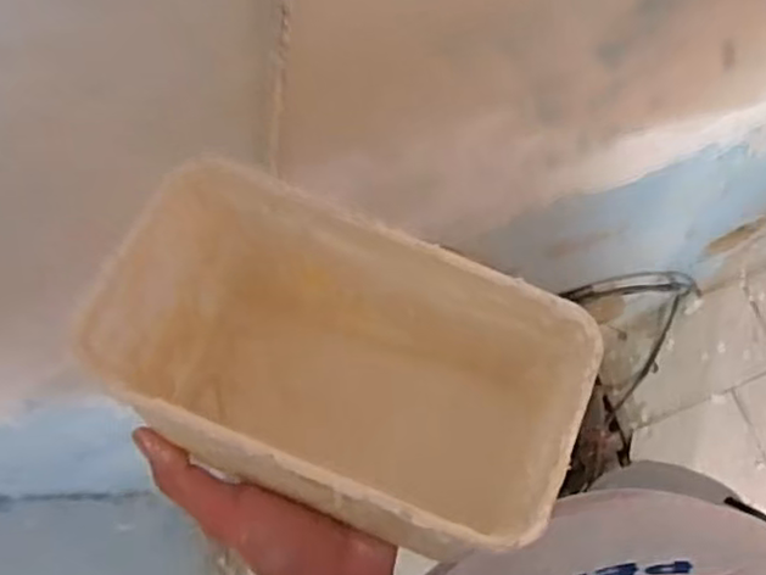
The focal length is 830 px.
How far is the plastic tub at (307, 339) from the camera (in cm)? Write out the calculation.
Edges: (100, 276), (569, 468)
Physical size ≈ 23.8 cm
Apparent size = √((569 - 100)² + (468 - 276)²) = 507 px
Distance = focal length × physical size / apparent size = 830 × 23.8 / 507 = 39.0 cm
